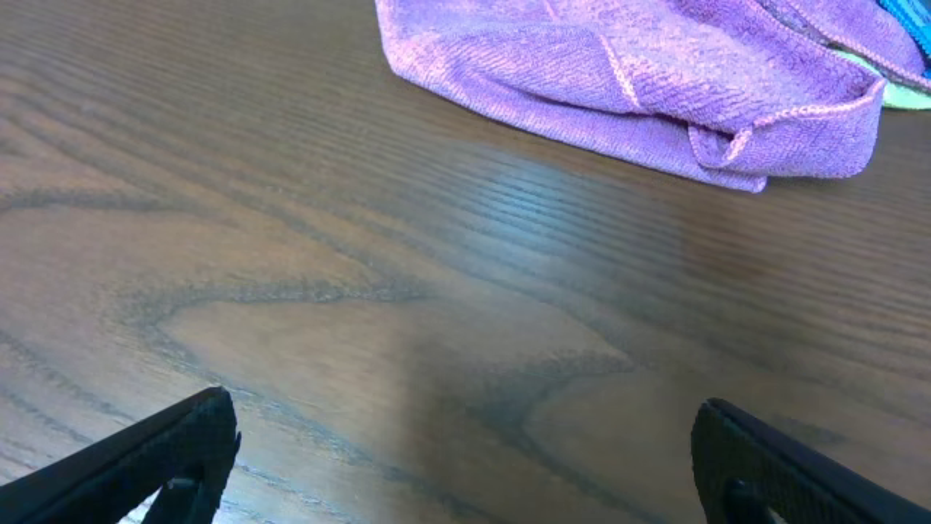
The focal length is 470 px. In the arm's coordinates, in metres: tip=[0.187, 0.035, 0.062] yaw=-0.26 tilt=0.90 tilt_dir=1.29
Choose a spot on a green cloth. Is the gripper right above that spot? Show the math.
Green cloth: pixel (904, 96)
Going straight down, the gripper lands at: (454, 460)
Gap right in the picture: about 0.225 m
Gap up in the picture: about 0.172 m
Picture right, in the arm's axes = (cos(yaw), sin(yaw)) = (cos(-0.26), sin(-0.26)) = (0.966, -0.257)
Picture up, in the arm's axes = (-sin(yaw), cos(yaw)) = (0.257, 0.966)
Move = gap right * picture right + gap up * picture up = 0.225 * (0.966, -0.257) + 0.172 * (0.257, 0.966) = (0.262, 0.108) m
Goal = tip + move = (0.187, 0.035) + (0.262, 0.108) = (0.449, 0.143) m
Length of the move = sqrt(0.262^2 + 0.108^2) = 0.283 m
Lined up (within 0.02 m)? 0.283 >= 0.02, so no
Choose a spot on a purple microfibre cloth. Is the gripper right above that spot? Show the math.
Purple microfibre cloth: pixel (696, 88)
Going straight down, the gripper lands at: (454, 460)
Gap right in the picture: about 0.095 m
Gap up in the picture: about 0.137 m
Picture right, in the arm's axes = (cos(yaw), sin(yaw)) = (cos(-0.26), sin(-0.26)) = (0.966, -0.257)
Picture up, in the arm's axes = (-sin(yaw), cos(yaw)) = (0.257, 0.966)
Move = gap right * picture right + gap up * picture up = 0.095 * (0.966, -0.257) + 0.137 * (0.257, 0.966) = (0.127, 0.108) m
Goal = tip + move = (0.187, 0.035) + (0.127, 0.108) = (0.314, 0.143) m
Length of the move = sqrt(0.127^2 + 0.108^2) = 0.167 m
Lined up (within 0.02 m)? 0.167 >= 0.02, so no
